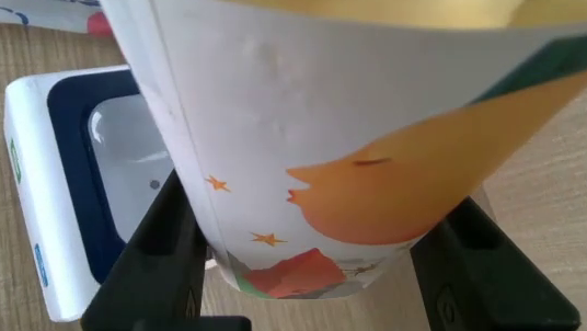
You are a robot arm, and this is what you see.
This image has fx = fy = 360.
Q: Determine the additional camera distance of point (85,16) over point (436,303). Measure in mm. Answer in a sentence.
A: The depth of point (85,16) exceeds that of point (436,303) by 90 mm.
Q: Check whether the distance from the camera to point (442,243) exceeds 40 mm.
A: Yes.
Q: distance from point (379,303) to point (442,243), in mm? Answer in a sentence.
A: Point (379,303) and point (442,243) sit about 179 mm from each other.
Q: Seen from the camera, which is farther off, point (554,148) or point (379,303)? Answer in a sentence.
A: Between point (379,303) and point (554,148), the one that lies farther from the camera is point (554,148).
Q: Guess how far point (18,243) is from the lens. Measure in mm. Answer in a sentence.
A: The scene depth at point (18,243) is 144 mm.
Q: what's the real distance point (554,148) to point (85,16)
Measure in mm. Answer in a sentence.
A: Measured point to point, point (554,148) and point (85,16) are 361 mm apart.
Q: Roughly how far is point (198,172) from point (18,243) in the actual scene, in mm? Answer in a sentence.
A: The 3D distance between point (198,172) and point (18,243) comes to 133 mm.
Q: Distance from camera to point (198,172): does it exceed 40 mm?
A: Yes.
